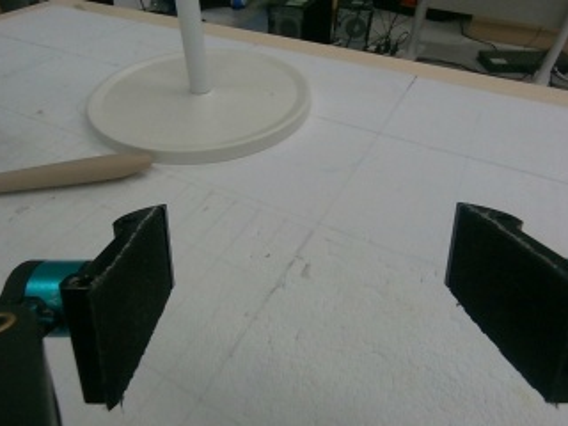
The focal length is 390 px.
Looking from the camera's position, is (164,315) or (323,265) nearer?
(164,315)

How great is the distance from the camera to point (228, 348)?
0.187m

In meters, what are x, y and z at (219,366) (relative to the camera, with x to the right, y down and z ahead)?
(-0.031, 0.072, 0.180)

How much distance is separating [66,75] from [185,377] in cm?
38.6

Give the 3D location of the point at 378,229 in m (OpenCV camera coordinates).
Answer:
(0.060, 0.011, 0.248)

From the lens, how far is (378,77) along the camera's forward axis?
413 millimetres

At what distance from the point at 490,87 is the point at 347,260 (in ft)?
0.938

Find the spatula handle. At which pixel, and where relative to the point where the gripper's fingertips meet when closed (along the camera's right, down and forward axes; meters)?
[45,178], offset (-0.173, -0.031, 0.152)

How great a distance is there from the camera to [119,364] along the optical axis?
7.0 cm

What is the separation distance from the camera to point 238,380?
17.6cm

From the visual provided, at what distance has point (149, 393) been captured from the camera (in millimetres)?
171

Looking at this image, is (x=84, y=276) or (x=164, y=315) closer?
(x=84, y=276)

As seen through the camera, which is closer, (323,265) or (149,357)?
(149,357)

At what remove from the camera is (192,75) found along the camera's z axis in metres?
0.348

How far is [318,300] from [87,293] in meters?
0.159

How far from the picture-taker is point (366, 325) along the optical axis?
0.198 metres

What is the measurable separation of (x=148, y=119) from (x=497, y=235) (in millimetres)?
302

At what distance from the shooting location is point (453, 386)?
0.580ft
